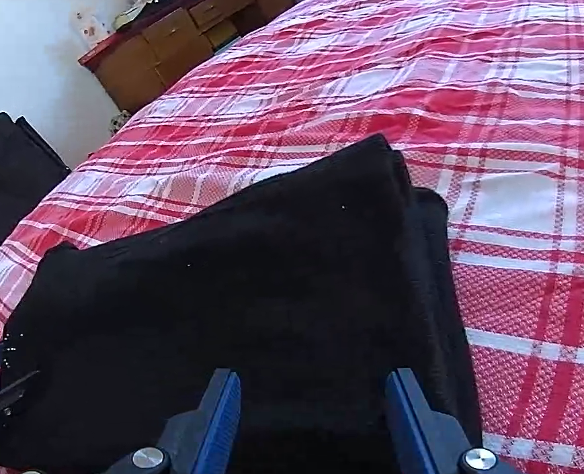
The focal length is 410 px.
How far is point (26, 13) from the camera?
1586 mm

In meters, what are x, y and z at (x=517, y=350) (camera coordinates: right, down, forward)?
(0.081, 0.039, 0.128)

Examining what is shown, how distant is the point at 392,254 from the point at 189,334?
90 millimetres

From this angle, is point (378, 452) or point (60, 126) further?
point (60, 126)

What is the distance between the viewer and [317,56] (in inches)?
19.09

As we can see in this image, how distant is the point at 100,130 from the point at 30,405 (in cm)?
214.5

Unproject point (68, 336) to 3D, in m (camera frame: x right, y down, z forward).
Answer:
(-0.127, 0.053, 0.204)

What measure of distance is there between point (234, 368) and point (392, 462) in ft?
0.223

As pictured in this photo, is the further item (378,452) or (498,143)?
(498,143)

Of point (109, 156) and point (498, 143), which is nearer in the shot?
point (498, 143)

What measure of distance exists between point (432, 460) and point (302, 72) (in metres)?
0.454

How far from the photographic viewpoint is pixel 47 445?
0.168 metres

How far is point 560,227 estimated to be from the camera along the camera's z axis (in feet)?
0.510

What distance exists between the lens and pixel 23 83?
166.6cm

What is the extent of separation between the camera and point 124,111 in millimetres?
2041

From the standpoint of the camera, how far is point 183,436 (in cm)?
8.5

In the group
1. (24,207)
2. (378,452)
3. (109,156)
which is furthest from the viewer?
(24,207)

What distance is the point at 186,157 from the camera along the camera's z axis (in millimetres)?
405

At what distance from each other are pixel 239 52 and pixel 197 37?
4.526 feet

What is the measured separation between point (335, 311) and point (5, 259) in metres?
0.458

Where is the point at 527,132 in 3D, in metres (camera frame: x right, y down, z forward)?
(0.137, -0.064, 0.210)

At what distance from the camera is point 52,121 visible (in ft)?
5.989

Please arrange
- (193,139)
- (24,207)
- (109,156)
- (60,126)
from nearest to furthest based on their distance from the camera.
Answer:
(193,139), (109,156), (24,207), (60,126)
